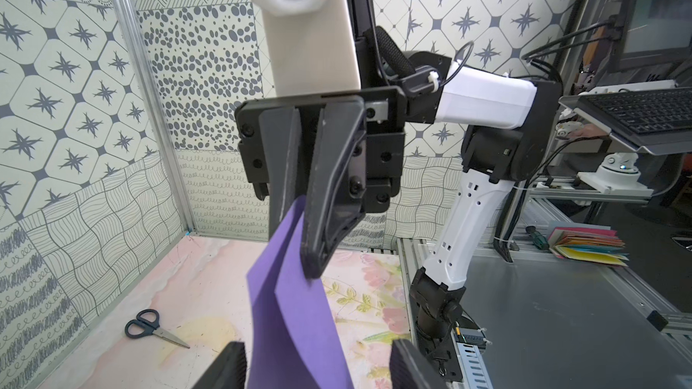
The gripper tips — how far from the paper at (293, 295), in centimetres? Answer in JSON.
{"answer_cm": 2.9}
